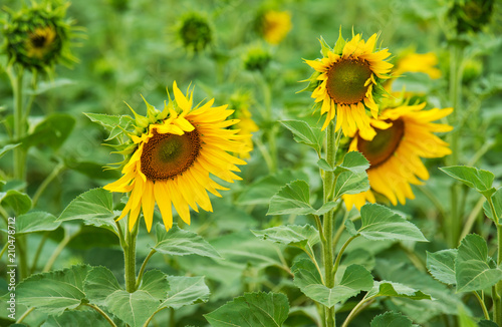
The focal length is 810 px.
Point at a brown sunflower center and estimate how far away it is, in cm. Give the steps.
Position in the image: (169, 154)
Endpoints: (142, 169), (200, 139)
Apparent size = √((200 − 142)² + (169 − 139)²) = 65 px
Actual size ≈ 10.0 cm
Depth = focal length × actual size / apparent size = 810 × 10.0 / 65 = 124.6 cm
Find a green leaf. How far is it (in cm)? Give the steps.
Position in the image: (336, 292)
Endpoints: (294, 280), (372, 285)
Apparent size = √((372 − 294)² + (285 − 280)²) = 78 px
Actual size ≈ 11.4 cm
Depth = focal length × actual size / apparent size = 810 × 11.4 / 78 = 118.4 cm
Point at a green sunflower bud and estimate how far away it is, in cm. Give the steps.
Position in the image: (195, 32)
Endpoints: (190, 13), (200, 50)
Apparent size = √((200 − 190)² + (50 − 13)²) = 38 px
Actual size ≈ 9.1 cm
Depth = focal length × actual size / apparent size = 810 × 9.1 / 38 = 194.0 cm
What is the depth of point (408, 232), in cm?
115.5
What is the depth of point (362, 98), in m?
1.193
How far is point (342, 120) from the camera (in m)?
1.191
